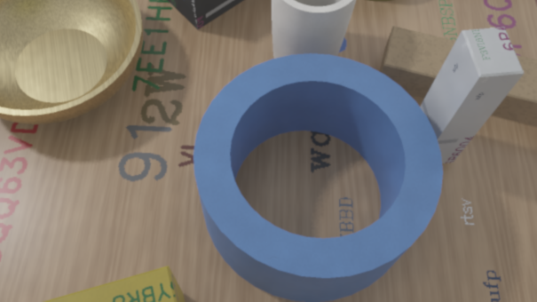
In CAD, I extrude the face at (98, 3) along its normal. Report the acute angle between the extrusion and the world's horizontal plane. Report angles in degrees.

45 deg

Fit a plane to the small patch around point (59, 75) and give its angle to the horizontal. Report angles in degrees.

0 deg

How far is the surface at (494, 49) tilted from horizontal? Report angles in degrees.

0 deg

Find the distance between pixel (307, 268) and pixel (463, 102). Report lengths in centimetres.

9.6 cm

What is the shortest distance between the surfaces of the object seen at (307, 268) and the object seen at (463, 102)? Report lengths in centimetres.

0.9 cm

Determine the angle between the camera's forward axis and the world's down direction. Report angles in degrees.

27 deg

